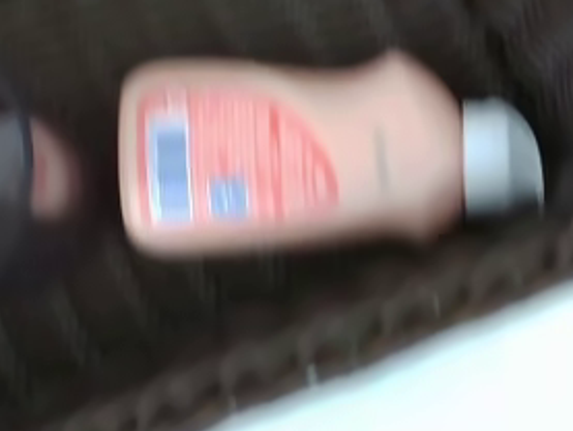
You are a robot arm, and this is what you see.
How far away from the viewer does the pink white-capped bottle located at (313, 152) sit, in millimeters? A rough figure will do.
Roughly 341 millimetres.

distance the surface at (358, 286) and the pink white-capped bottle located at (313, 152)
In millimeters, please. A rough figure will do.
About 42 millimetres apart.

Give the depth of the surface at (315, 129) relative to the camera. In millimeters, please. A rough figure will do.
Its depth is about 342 millimetres.

